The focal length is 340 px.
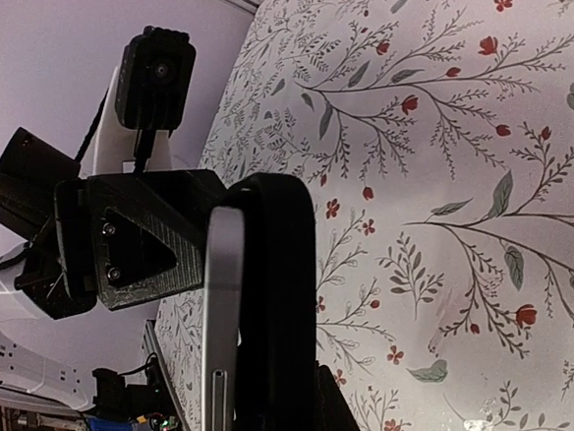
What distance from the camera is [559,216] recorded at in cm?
13.0

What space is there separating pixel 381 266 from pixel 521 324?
0.104 meters

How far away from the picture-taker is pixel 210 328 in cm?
7.5

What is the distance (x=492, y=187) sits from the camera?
0.165 metres

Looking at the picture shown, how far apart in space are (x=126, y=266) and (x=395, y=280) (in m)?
0.162

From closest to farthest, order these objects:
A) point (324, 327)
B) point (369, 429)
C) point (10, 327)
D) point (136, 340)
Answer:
point (369, 429), point (324, 327), point (10, 327), point (136, 340)

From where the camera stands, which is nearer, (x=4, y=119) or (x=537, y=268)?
(x=537, y=268)

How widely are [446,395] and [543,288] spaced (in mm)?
80

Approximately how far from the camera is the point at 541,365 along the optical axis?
4.73 inches

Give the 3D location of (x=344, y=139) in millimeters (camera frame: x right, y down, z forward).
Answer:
(50, -66, 282)

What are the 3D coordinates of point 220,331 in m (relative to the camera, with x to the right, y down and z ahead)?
(-0.015, 0.027, 0.074)

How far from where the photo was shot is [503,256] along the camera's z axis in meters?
0.153

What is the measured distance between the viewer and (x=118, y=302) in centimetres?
13.8

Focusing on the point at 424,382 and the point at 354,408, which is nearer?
the point at 424,382

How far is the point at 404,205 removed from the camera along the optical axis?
0.711 ft

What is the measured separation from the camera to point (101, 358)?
665 millimetres

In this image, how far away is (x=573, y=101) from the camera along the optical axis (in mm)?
127

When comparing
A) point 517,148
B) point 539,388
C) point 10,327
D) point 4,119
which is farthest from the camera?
point 10,327

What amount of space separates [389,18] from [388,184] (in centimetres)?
16.2

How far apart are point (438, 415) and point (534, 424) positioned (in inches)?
2.29

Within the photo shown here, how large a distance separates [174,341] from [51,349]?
0.363 m

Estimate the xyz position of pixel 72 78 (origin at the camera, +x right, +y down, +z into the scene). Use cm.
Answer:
(-39.7, -25.0, 49.5)

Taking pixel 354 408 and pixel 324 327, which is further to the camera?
pixel 324 327
